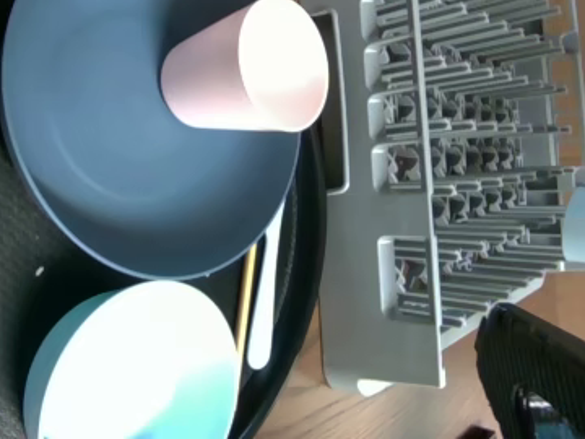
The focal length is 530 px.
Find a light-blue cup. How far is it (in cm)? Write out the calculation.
Position in the image: (135, 363)
Edges: (34, 360), (238, 360)
Apparent span = 238 - 34 = 204 px
Real span: about 11.2 cm
Distance = focal length * real span / apparent span = 530 * 11.2 / 204 = 29.1 cm
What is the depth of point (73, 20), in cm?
29.7
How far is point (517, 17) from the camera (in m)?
0.683
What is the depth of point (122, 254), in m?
0.274
